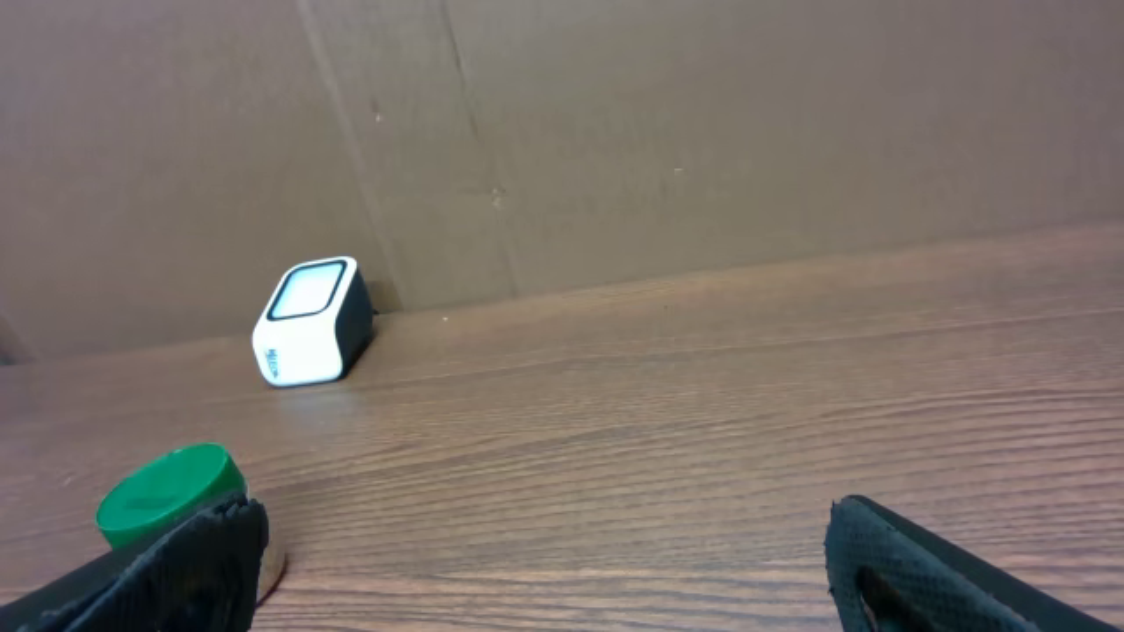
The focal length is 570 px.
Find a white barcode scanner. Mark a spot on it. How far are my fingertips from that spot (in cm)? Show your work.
Where the fingertips would meet: at (555, 522), depth ≈ 9.5 cm
White barcode scanner: at (313, 332), depth ≈ 54.2 cm
Forward = object depth - fingertip depth = 54.2 - 9.5 = 44.7 cm
Right of the fingertips ≈ -23.2 cm
Down from the fingertips ≈ -1.7 cm
Straight-line distance = √(forward² + right² + down²) = √(44.7² + (-23.2)² + (-1.7)²) = 50.4 cm
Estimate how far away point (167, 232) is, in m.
0.70
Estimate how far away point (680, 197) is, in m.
0.58
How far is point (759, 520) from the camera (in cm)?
31.0
